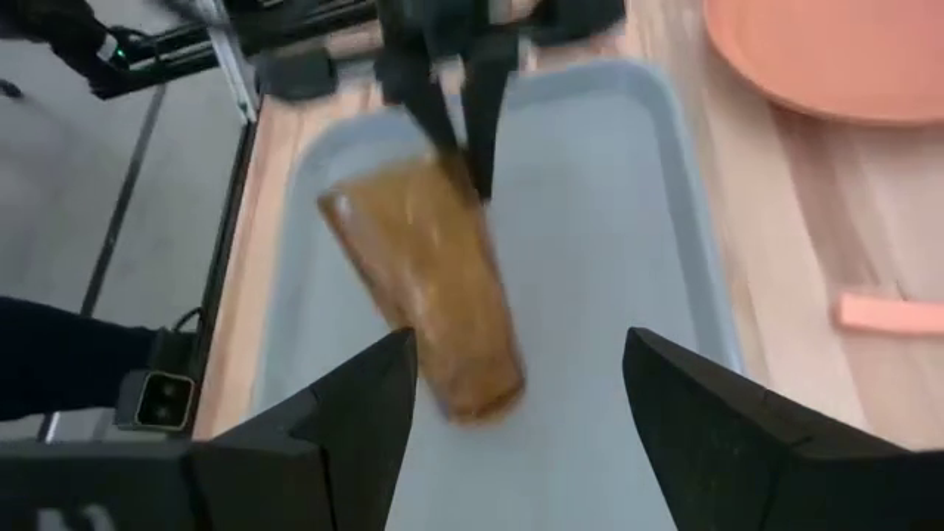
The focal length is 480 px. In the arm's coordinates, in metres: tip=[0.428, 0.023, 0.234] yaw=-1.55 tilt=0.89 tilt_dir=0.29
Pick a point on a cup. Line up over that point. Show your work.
Cup: pixel (428, 280)
Where the gripper would land: (609, 457)
Error right in the image: about -0.076 m
Error up in the image: about 0.079 m
Image right, in the arm's axes = (cos(yaw), sin(yaw)) = (cos(-1.55), sin(-1.55)) = (0.021, -1.000)
Image up, in the arm's axes = (-sin(yaw), cos(yaw)) = (1.000, 0.021)
Move = error right * image right + error up * image up = -0.076 * (0.021, -1.000) + 0.079 * (1.000, 0.021) = (0.077, 0.078) m
Goal = tip + move = (0.428, 0.023) + (0.077, 0.078) = (0.505, 0.101) m
Distance to move = sqrt(0.077^2 + 0.078^2) = 0.110 m
Lined up to begin with (within 0.02 m)? 0.110 >= 0.02, so no
